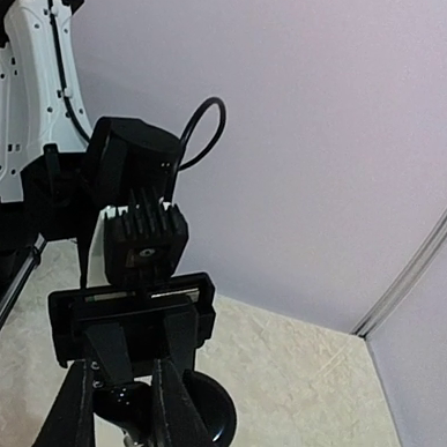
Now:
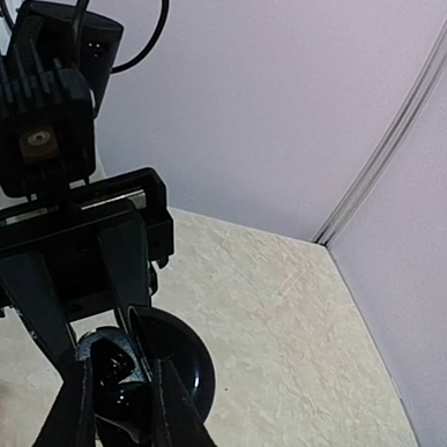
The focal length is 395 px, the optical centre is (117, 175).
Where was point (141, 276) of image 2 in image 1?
moved
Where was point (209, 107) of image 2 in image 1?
[261, 202]
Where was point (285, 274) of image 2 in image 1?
[319, 367]
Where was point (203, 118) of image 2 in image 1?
[255, 211]
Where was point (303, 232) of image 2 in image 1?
[343, 324]
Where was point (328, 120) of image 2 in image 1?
[376, 217]
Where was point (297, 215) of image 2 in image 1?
[339, 306]
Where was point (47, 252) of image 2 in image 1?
moved
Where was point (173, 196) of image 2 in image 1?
[220, 283]
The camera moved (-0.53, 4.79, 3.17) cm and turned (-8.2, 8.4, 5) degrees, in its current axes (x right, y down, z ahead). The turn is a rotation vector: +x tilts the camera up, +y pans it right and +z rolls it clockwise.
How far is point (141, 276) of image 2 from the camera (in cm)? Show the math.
Match in image 1: it moved, so can't triangulate
Depth ≈ 14.5 cm
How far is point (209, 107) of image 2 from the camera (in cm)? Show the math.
Match in image 1: (261, 202)
Lens distortion: too large to triangulate
Depth ≈ 66.8 cm
